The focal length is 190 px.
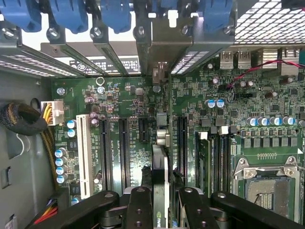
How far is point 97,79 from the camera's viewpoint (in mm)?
195

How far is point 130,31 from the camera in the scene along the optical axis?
3.46 inches

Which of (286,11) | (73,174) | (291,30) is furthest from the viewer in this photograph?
(73,174)

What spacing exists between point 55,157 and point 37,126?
0.061 metres

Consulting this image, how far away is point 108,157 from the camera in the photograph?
20.0 cm

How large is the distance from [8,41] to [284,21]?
0.154 metres

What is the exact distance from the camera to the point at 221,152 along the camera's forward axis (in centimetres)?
20.3

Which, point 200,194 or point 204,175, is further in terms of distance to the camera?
point 204,175

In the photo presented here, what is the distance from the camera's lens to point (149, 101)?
0.652ft

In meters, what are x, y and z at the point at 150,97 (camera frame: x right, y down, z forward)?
(-0.002, -0.020, 0.198)

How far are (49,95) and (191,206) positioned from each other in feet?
0.583

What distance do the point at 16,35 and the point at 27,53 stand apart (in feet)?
0.050

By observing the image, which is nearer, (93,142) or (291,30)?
(291,30)

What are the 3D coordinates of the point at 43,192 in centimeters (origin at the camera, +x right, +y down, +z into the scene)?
(-10.8, 7.5, 18.5)

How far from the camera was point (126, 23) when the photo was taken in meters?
0.082

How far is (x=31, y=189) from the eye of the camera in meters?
0.169

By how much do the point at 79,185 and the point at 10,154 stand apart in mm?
77

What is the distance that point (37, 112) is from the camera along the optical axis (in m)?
0.166

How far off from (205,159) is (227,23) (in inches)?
5.75

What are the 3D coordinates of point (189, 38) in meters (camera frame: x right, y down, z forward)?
(0.018, -0.038, 0.090)

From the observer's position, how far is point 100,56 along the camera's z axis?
11.9 centimetres

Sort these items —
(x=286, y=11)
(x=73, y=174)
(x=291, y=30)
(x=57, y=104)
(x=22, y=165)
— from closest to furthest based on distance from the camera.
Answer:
1. (x=286, y=11)
2. (x=291, y=30)
3. (x=22, y=165)
4. (x=57, y=104)
5. (x=73, y=174)

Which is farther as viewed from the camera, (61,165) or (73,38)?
(61,165)
